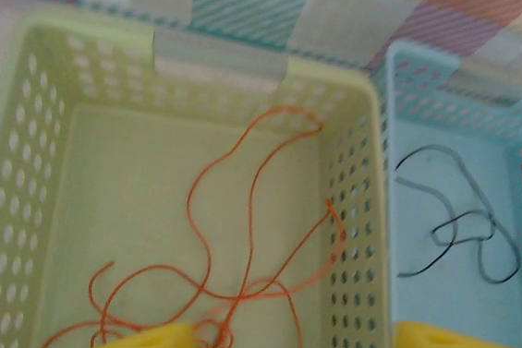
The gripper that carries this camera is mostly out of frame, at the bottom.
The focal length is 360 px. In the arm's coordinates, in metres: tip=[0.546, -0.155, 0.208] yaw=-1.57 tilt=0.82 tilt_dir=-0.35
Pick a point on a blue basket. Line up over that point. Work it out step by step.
Blue basket: pixel (518, 133)
Spot straight below the gripper: (204, 326)
Gap right in the image ≈ 0.288 m
Gap up in the image ≈ 0.177 m
Image right, in the arm's axes = (cos(yaw), sin(yaw)) = (cos(-1.57), sin(-1.57)) = (0.001, -1.000)
Image up, in the arm's axes = (-sin(yaw), cos(yaw)) = (1.000, 0.001)
Move = gap right × image right + gap up × image up = 0.288 × (0.001, -1.000) + 0.177 × (1.000, 0.001) = (0.177, -0.288) m
Goal = tip + move = (0.546, -0.155) + (0.177, -0.288) = (0.723, -0.443) m
Length of the move = √(0.177² + (-0.288)²) = 0.338 m
Lined up before the move (within 0.02 m)? 0.338 ≥ 0.02, so no
